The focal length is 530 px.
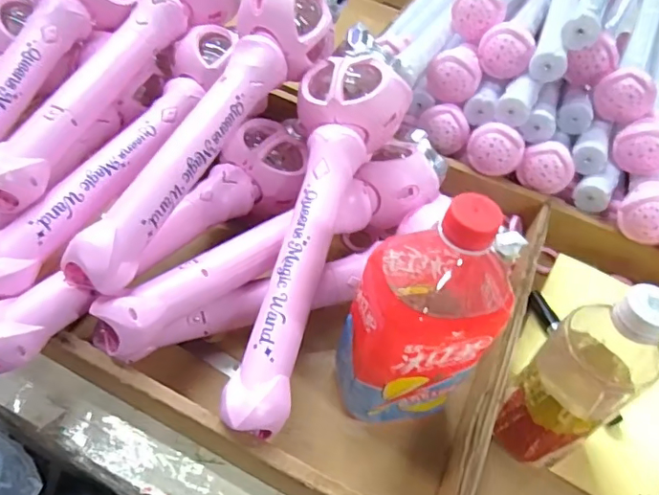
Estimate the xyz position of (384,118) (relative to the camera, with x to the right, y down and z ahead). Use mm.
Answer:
(48, -115, 482)

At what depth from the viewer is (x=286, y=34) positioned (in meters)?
0.478

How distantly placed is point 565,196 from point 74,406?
1.683ft

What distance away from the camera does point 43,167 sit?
0.396 meters

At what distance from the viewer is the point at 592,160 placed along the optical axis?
1.814 feet

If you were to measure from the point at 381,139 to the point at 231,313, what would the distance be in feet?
0.676

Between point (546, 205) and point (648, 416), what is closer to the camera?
point (648, 416)

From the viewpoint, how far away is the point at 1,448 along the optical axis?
1.216 feet

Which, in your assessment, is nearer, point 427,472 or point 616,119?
point 427,472

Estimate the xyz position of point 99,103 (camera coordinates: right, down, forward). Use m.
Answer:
(-0.198, -0.123, 0.453)

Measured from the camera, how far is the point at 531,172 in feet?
1.847

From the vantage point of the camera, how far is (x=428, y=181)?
51.1cm

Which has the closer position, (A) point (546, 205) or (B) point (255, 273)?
(B) point (255, 273)

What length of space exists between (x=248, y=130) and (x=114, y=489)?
0.335 m

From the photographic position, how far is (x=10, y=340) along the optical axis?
34.9 cm

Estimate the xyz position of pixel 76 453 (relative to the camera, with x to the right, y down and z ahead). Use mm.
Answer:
(-194, 158, 397)

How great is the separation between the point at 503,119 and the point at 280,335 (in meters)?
0.329

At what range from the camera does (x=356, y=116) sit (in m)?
0.474

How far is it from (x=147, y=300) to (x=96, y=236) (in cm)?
5.7

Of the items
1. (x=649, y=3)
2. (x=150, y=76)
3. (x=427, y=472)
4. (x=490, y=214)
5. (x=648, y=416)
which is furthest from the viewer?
(x=649, y=3)

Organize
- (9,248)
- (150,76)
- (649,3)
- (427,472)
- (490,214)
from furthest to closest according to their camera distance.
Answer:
(649,3)
(150,76)
(427,472)
(9,248)
(490,214)

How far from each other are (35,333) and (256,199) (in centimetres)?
23.1

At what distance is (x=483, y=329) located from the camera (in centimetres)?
33.7
